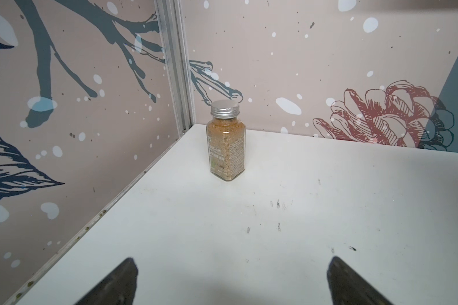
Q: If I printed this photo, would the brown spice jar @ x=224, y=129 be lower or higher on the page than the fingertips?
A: Higher.
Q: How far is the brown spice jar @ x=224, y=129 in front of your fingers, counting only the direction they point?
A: 208 mm.
